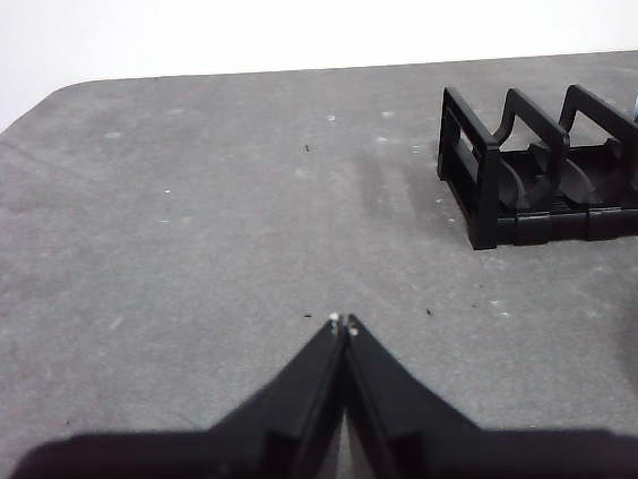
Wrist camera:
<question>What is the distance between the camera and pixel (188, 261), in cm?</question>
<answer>36.5 cm</answer>
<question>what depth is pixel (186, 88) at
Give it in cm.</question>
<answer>69.3 cm</answer>
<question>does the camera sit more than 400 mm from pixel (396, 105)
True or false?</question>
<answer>true</answer>
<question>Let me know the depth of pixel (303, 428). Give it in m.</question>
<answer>0.080 m</answer>
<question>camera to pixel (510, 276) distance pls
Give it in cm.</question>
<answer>33.0 cm</answer>
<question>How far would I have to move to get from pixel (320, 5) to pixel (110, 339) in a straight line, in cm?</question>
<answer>56.4 cm</answer>
